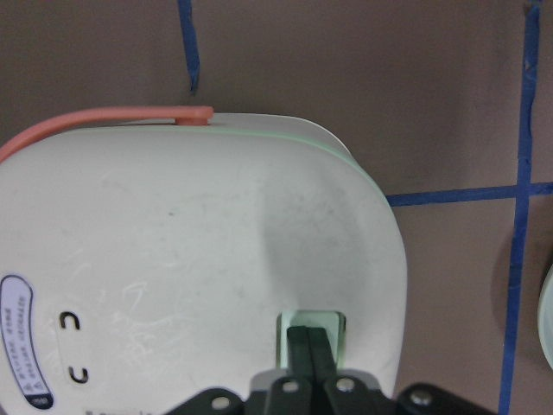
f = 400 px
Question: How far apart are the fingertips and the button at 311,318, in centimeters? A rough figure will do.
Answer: 2

